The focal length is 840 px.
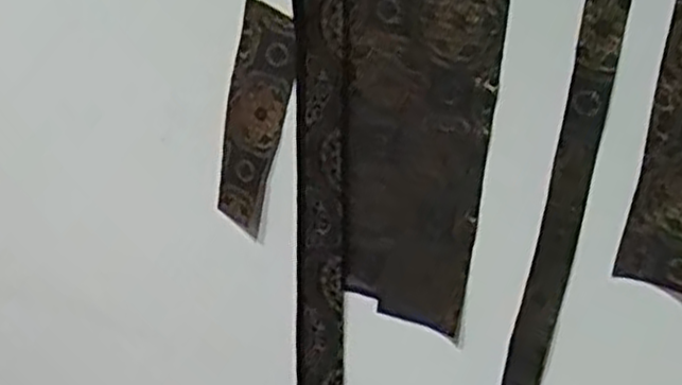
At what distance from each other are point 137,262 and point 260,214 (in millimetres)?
154

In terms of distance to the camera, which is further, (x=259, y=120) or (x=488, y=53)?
(x=259, y=120)

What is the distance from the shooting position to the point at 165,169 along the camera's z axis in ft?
2.31

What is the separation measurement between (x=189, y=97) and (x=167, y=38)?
51 millimetres

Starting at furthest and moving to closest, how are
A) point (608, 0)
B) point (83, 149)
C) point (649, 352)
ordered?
1. point (83, 149)
2. point (649, 352)
3. point (608, 0)

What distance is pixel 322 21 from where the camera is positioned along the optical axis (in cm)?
58.1

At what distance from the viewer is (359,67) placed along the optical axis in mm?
577

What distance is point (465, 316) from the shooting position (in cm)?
61.6

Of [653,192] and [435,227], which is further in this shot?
[435,227]

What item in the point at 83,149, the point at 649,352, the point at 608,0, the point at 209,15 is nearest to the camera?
the point at 608,0

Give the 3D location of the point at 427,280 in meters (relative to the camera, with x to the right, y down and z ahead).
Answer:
(0.063, 0.064, 0.614)

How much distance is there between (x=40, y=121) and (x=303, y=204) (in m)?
0.29

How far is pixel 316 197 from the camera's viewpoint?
0.63 meters

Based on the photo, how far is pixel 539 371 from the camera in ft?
2.00

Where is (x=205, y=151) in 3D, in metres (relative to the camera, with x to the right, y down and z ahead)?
(-0.108, -0.033, 0.669)

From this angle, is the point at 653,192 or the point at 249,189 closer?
the point at 653,192

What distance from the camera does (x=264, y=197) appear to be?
64.5 cm

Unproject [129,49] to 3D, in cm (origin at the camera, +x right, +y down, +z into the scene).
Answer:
(-17.7, -12.0, 70.5)

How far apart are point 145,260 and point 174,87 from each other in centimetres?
15.8

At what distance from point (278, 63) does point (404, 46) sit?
4.18 inches

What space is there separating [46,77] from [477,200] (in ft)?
1.38

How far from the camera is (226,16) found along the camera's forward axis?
2.043ft

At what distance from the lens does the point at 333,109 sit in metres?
0.60
